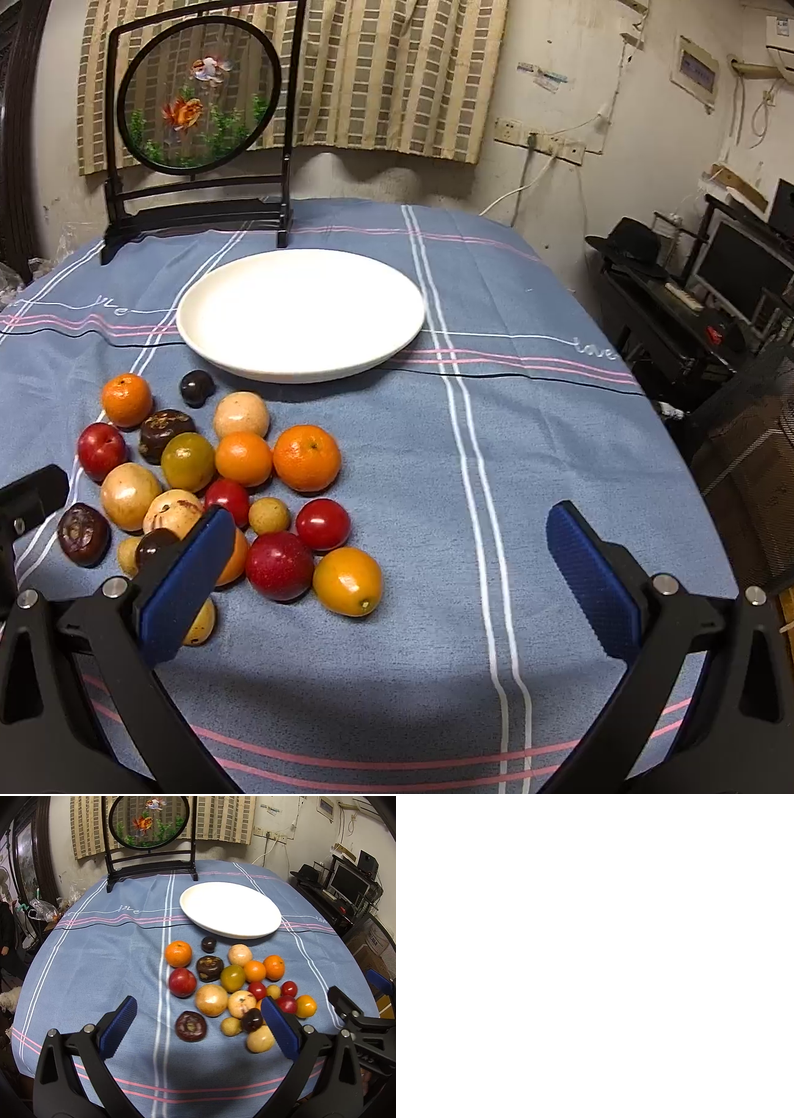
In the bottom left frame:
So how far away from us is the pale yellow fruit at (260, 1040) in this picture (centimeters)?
The depth is 15.3 cm.

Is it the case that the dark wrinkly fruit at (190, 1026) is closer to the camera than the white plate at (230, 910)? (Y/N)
Y

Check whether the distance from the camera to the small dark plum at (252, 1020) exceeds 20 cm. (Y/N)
N

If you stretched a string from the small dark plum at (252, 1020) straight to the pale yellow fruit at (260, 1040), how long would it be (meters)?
Close to 0.030 m.

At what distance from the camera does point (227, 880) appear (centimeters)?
Close to 52.4 cm.

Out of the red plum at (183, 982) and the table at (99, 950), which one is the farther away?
The table, it's more distant.

